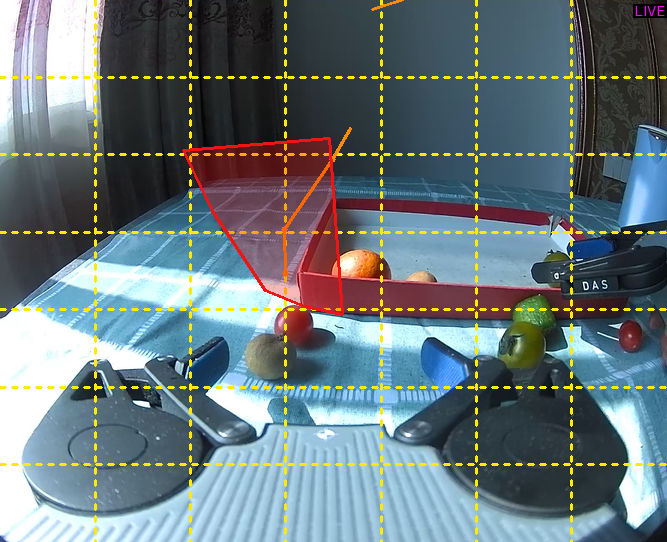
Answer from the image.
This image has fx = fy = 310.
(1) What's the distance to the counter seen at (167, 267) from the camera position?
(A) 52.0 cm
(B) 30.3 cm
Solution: B
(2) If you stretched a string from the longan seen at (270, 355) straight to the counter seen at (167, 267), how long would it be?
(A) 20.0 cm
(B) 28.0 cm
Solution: A
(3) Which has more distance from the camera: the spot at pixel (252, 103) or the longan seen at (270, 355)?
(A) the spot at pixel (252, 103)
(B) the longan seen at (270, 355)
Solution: A
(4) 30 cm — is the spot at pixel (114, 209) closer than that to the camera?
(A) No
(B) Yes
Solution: A
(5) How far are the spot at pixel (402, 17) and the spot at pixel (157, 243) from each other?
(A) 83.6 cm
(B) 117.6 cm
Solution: B
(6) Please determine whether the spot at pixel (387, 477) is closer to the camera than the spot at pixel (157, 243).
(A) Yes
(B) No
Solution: A
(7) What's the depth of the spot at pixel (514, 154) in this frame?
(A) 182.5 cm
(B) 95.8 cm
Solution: B
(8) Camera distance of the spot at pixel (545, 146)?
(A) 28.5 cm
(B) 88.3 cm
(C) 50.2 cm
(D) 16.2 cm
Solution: B
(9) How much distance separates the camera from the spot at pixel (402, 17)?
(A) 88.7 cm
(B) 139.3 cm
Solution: A
